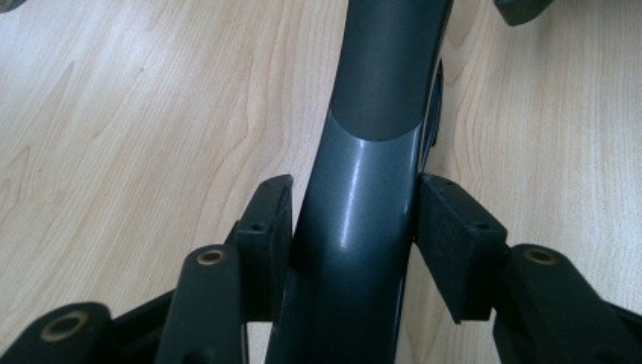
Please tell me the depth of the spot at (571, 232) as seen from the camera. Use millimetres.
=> 162 mm
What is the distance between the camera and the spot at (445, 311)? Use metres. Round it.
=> 0.16 m
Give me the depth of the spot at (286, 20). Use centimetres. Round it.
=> 23 cm
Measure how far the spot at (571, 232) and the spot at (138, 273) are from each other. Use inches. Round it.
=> 9 in
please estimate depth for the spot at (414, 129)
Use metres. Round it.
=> 0.09 m
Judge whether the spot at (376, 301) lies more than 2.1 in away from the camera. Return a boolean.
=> true
